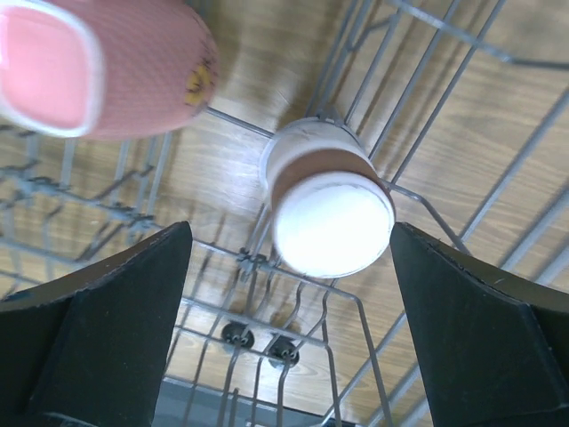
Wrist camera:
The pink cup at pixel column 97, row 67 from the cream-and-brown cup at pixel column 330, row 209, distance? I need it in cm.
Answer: 12.2 centimeters
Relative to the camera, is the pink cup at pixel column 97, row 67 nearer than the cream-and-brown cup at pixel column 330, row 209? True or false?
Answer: true
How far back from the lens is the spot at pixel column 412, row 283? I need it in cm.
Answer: 12.6 centimeters
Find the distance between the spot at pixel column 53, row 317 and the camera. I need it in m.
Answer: 0.068 meters
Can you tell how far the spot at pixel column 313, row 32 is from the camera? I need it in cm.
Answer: 26.1 centimeters
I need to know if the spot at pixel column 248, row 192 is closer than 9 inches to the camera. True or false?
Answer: false
